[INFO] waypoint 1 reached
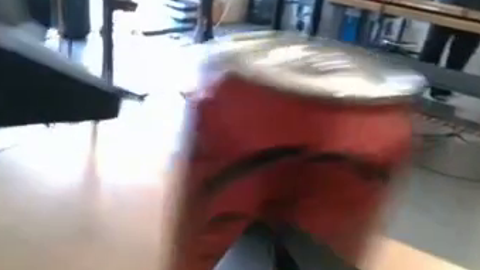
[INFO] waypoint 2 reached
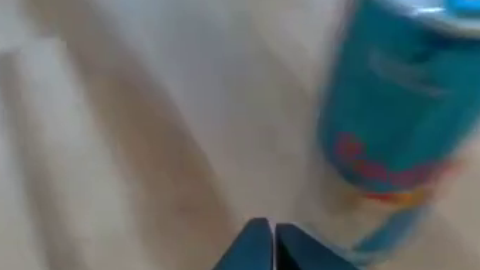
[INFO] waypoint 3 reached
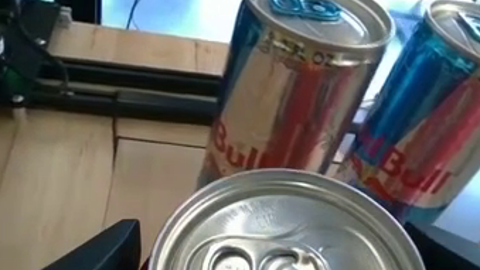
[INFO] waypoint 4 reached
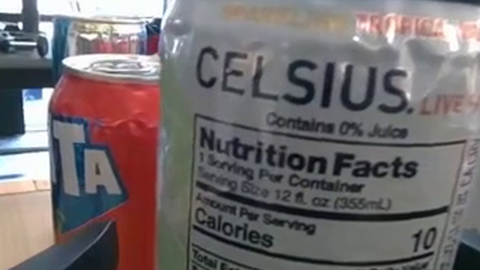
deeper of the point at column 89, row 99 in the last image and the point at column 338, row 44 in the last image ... point at column 89, row 99 in the last image
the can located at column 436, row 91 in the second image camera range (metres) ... 0.12
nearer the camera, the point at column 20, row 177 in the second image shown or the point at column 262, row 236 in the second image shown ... point at column 262, row 236 in the second image shown
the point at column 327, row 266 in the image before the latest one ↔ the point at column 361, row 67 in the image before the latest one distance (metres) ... 0.08
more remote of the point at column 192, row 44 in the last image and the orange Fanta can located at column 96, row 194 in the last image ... orange Fanta can located at column 96, row 194 in the last image
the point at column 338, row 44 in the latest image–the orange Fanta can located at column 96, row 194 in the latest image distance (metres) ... 0.13
